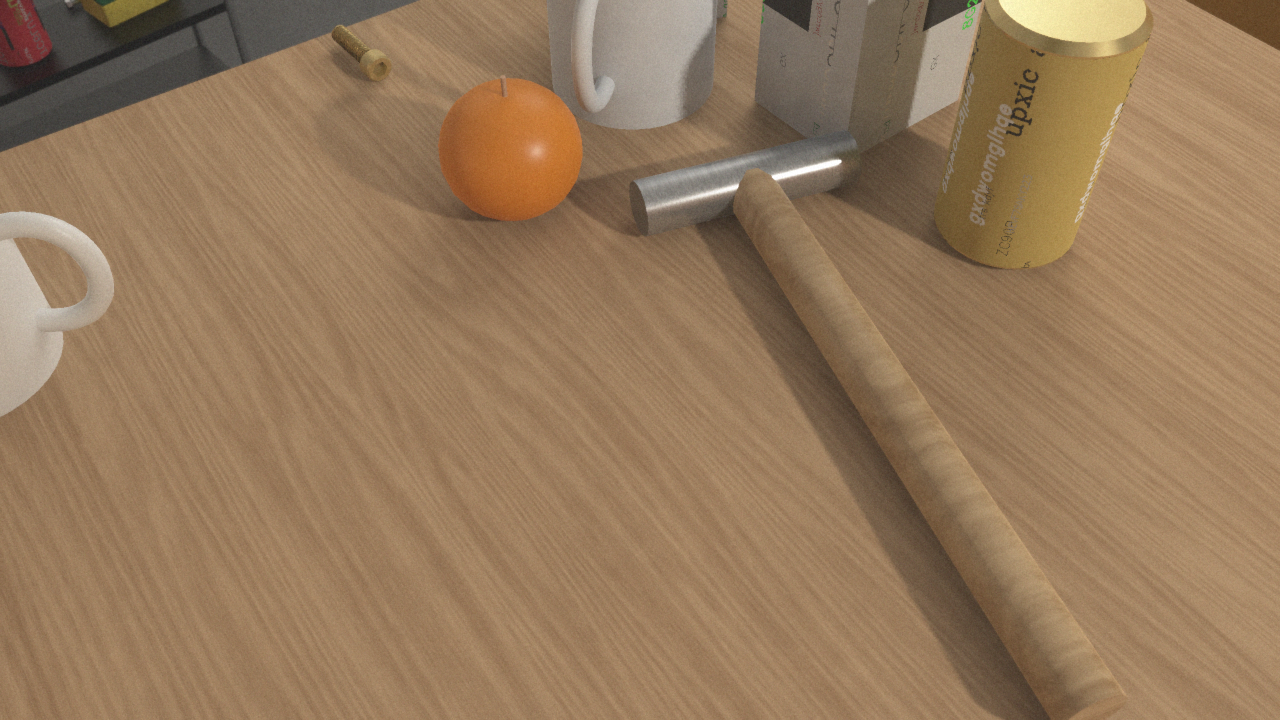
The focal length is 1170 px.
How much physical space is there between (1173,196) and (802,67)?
0.634 ft

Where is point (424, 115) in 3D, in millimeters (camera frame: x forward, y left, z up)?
(620, 115, 130)

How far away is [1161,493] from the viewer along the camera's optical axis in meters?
0.46

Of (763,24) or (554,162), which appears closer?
(554,162)

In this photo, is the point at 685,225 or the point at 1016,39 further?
the point at 685,225

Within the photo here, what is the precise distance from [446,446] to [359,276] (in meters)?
0.11

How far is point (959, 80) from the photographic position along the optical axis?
0.61m

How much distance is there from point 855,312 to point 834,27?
0.15 meters

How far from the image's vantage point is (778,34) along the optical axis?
58.4cm

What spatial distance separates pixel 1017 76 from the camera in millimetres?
467

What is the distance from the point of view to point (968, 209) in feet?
1.72

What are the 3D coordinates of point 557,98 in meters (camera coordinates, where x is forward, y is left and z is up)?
(0.542, 0.038, 0.121)

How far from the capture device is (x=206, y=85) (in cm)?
63.9

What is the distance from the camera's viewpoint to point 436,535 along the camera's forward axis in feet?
1.47

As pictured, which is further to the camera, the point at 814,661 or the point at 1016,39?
the point at 1016,39

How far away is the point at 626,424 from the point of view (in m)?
0.48

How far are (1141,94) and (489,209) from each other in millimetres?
360
